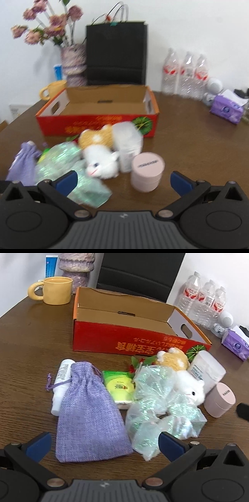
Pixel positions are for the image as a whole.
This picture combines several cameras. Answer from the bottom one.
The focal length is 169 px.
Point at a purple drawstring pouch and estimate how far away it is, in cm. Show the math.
Pixel: (88, 414)
Edge pixels: (51, 413), (116, 406)
Apparent size = √((116 − 51)² + (413 − 406)²) = 65 px
True size ≈ 8.9 cm
Distance from the camera = focal length × true size ÷ apparent size = 169 × 8.9 ÷ 65 = 23.1 cm
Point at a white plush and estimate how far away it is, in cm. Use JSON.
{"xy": [190, 388], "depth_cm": 26.2}
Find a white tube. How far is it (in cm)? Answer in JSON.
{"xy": [64, 373], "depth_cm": 24.9}
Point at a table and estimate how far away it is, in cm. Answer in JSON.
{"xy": [1, 366], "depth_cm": 26.8}
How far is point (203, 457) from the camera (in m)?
0.081
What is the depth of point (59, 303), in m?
0.458
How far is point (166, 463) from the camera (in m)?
0.218
